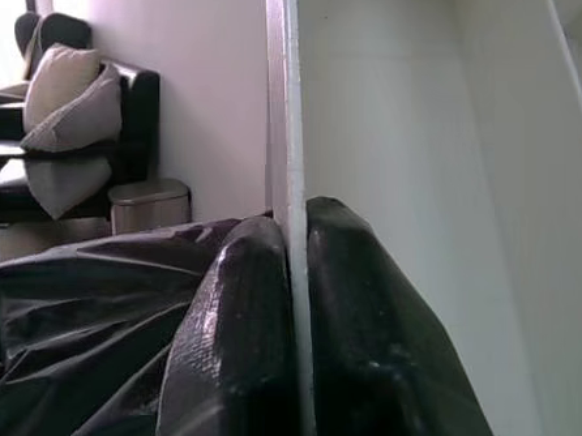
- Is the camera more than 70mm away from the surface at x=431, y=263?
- Yes
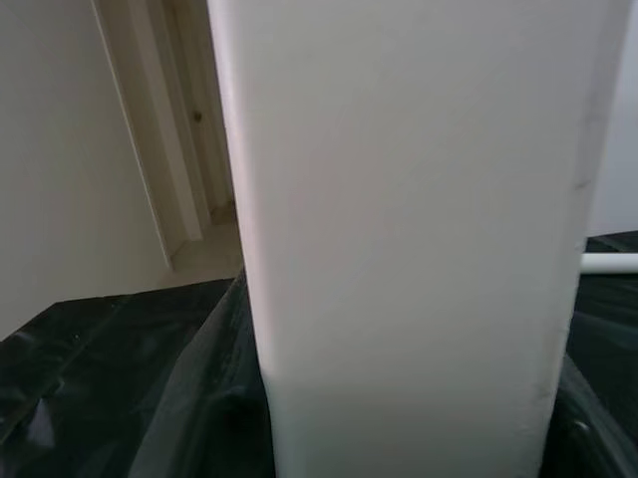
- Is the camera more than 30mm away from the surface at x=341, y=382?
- Yes
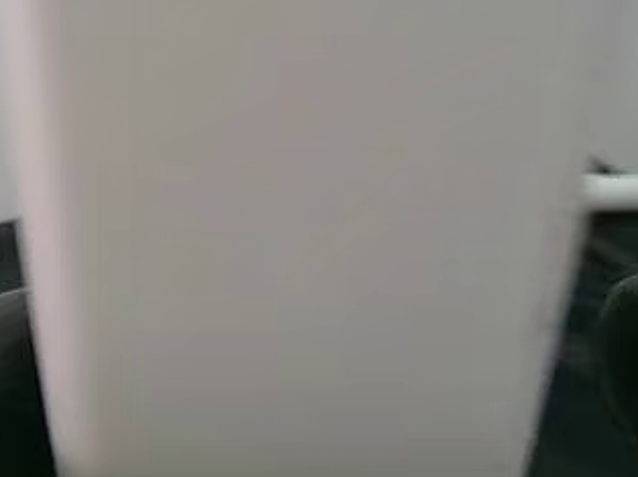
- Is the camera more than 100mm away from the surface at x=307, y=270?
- No
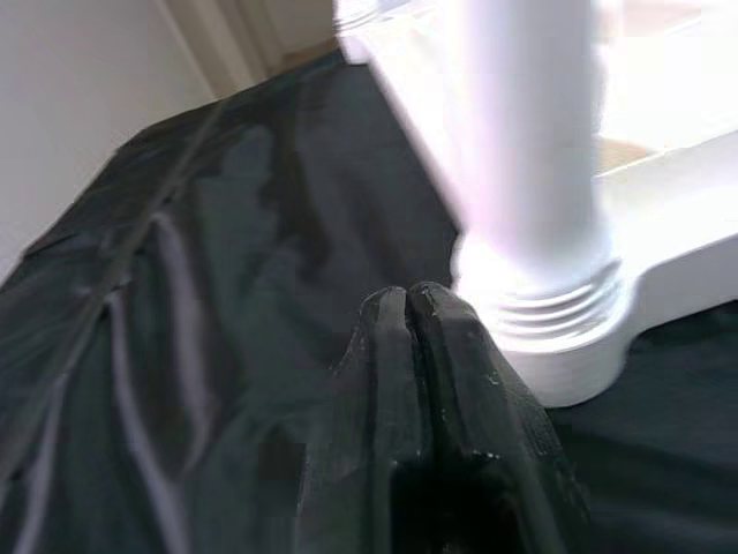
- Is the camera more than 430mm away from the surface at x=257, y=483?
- No
